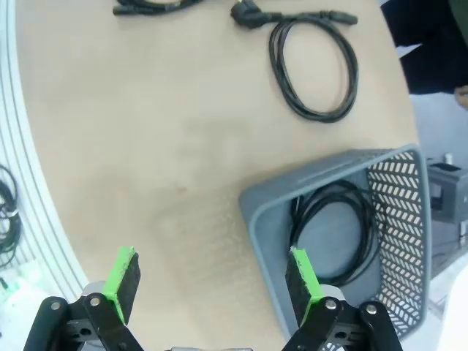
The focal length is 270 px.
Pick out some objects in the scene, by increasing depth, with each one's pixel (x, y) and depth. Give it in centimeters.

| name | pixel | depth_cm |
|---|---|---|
| coiled black power cable | [246, 13] | 29.1 |
| gray plastic basket | [396, 182] | 31.3 |
| coiled black power cable | [303, 208] | 35.2 |
| coiled black power cable | [9, 238] | 43.7 |
| gray machine | [448, 182] | 104.3 |

